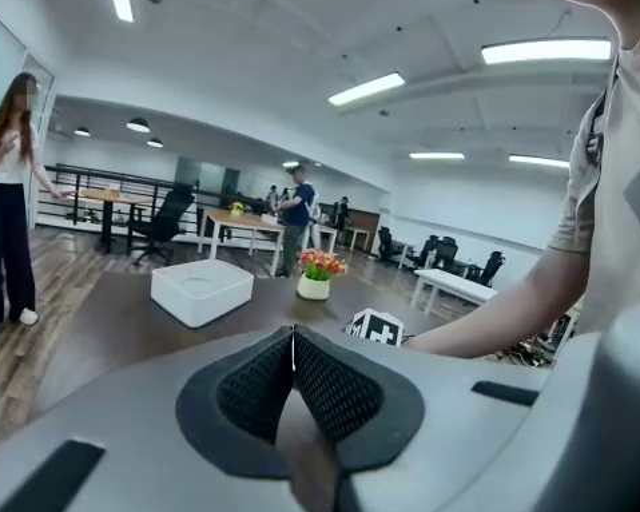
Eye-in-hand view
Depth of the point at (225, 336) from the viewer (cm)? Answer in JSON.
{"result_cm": 47.8}
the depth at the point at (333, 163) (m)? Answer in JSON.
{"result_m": 4.733}
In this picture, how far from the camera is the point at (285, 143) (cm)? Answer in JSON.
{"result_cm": 379.0}
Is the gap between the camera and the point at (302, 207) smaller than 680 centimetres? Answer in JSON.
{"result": true}
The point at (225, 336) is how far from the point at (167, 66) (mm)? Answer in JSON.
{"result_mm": 4240}
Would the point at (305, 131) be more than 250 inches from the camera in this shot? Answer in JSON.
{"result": false}
